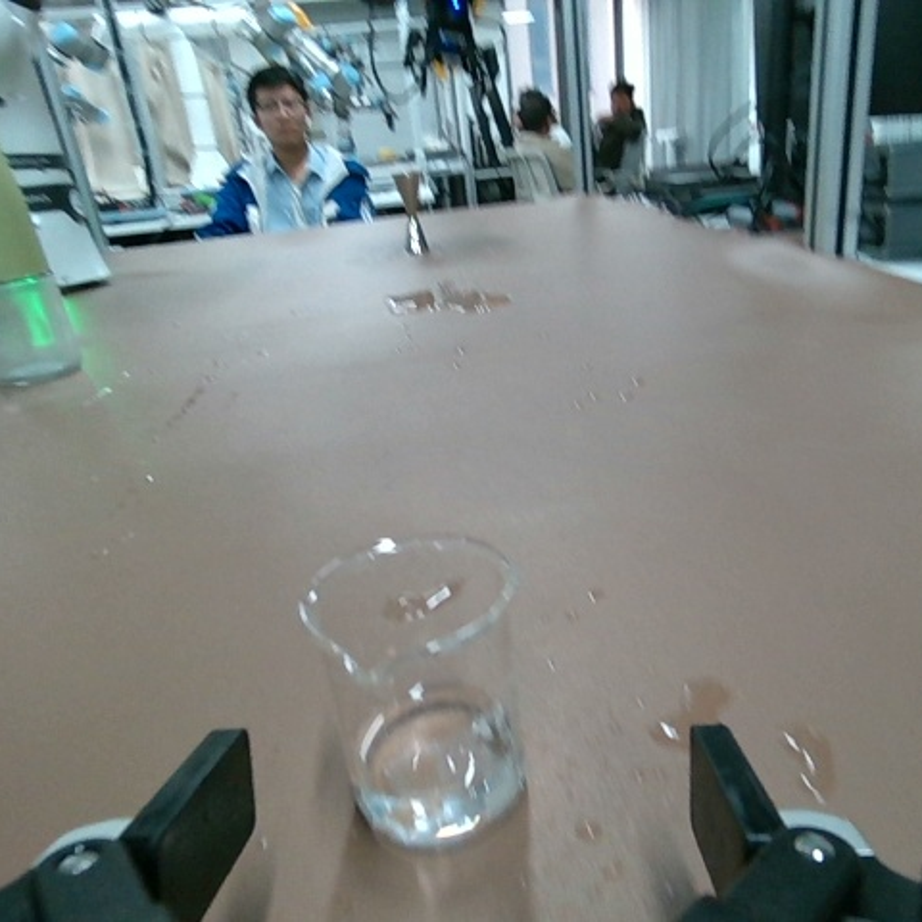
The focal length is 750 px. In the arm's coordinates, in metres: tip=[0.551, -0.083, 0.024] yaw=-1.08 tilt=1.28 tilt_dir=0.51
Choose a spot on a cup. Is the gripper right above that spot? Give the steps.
Cup: pixel (406, 615)
Going straight down, the gripper lands at: (490, 845)
Error right in the picture ≈ -0.033 m
Error up in the picture ≈ 0.099 m
Picture right, in the arm's axes = (cos(yaw), sin(yaw)) = (cos(-1.08), sin(-1.08)) = (0.471, -0.882)
Picture up, in the arm's axes = (-sin(yaw), cos(yaw)) = (0.882, 0.471)
Move = error right * picture right + error up * picture up = -0.033 * (0.471, -0.882) + 0.099 * (0.882, 0.471) = (0.072, 0.076) m
Target = tip + move = (0.551, -0.083) + (0.072, 0.076) = (0.623, -0.007) m
Distance to move = sqrt(0.072^2 + 0.076^2) = 0.105 m
Lined up (within 0.02 m)? 0.105 >= 0.02, so no
